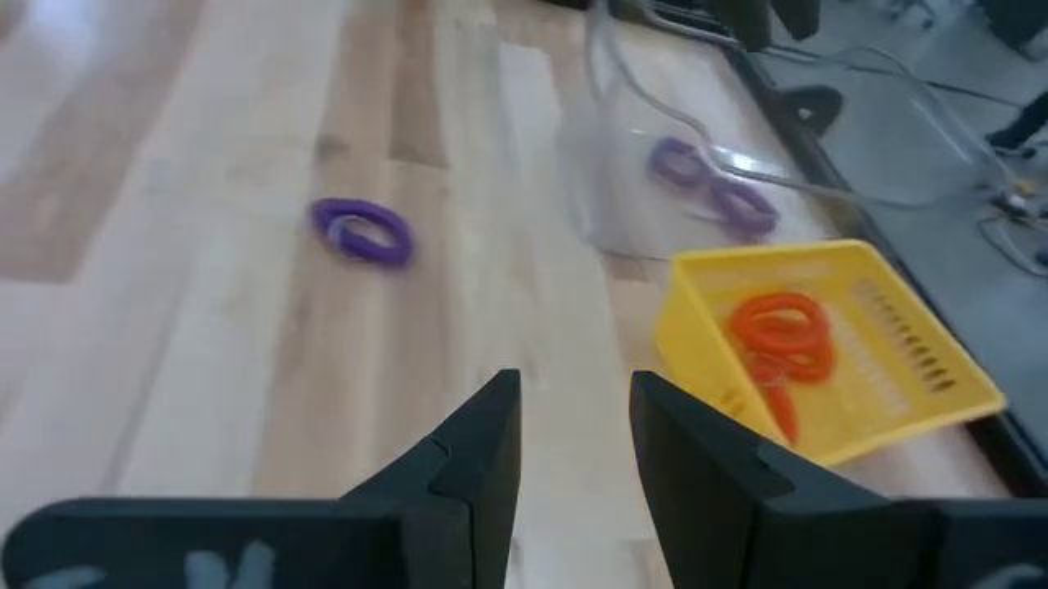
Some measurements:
Say the purple keychain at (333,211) is blown leftward. Does it drift toward the edge or the middle of the image?
The edge.

If an object sitting exactly at the photo's centre swapped places with the purple keychain, which way would the purple keychain move, left or right?
Right.

